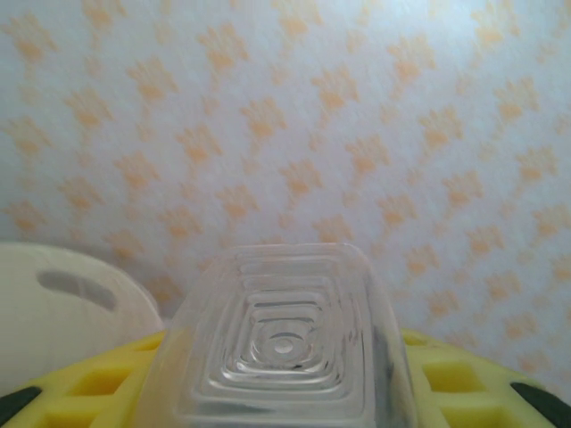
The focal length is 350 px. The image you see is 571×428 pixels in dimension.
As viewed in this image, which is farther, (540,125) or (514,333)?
(514,333)

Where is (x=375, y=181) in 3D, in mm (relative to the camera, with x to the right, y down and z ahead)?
(127, -45, 475)

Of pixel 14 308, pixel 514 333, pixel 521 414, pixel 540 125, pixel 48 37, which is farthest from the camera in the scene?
pixel 514 333

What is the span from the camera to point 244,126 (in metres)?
0.45

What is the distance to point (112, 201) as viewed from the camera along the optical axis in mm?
495

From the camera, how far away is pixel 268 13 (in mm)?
392

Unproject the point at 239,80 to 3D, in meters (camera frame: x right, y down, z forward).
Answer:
(-0.050, -0.163, 0.424)

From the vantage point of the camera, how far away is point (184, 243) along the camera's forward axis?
52.3 centimetres

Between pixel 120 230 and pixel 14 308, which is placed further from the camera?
pixel 120 230

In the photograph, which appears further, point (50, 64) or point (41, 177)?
point (41, 177)

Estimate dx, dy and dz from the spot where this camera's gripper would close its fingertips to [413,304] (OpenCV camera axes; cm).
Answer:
(21.2, 11.0, 46.8)

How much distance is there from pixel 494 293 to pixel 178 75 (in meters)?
0.56

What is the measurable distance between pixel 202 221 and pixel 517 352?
0.58m

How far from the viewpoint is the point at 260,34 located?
15.82 inches

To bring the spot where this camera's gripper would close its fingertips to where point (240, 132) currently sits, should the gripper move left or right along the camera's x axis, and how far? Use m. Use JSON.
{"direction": "left", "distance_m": 0.053}

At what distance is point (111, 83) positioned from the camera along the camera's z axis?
1.401 feet

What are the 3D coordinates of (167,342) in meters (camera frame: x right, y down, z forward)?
(-0.026, 0.030, 0.081)

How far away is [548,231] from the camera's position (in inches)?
19.76

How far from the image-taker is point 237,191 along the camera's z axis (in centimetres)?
48.6

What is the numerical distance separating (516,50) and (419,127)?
13.1 cm

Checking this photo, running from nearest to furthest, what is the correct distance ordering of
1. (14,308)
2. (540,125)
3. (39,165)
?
1. (14,308)
2. (540,125)
3. (39,165)

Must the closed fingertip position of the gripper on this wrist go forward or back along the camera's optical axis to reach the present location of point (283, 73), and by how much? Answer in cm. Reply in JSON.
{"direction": "forward", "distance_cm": 32.6}

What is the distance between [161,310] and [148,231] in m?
0.15

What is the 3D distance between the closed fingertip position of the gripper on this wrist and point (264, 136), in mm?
385

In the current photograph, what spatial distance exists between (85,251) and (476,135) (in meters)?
0.58

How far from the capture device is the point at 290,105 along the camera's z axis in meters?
0.44

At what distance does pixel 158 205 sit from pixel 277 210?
6.69 inches
